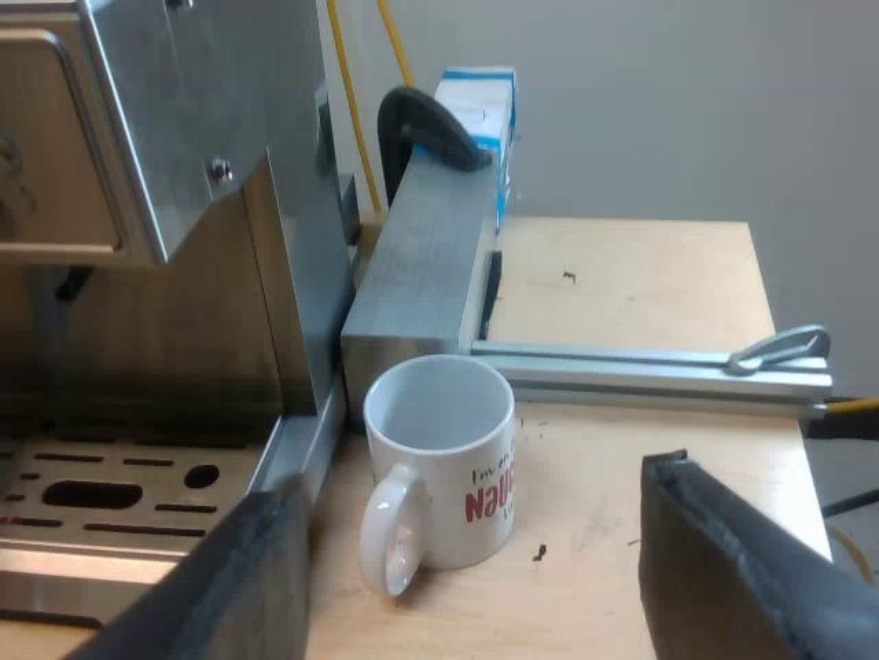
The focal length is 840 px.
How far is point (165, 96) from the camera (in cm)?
31.8
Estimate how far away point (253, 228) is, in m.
0.444
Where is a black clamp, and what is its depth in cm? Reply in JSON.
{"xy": [426, 132], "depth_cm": 71.6}
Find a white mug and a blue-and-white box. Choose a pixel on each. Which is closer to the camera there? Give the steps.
White mug: at (445, 476), depth ≈ 42.7 cm
Blue-and-white box: at (482, 102), depth ≈ 80.2 cm
Comparison: 42.7 < 80.2
Closer: white mug
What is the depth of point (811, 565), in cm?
8.7
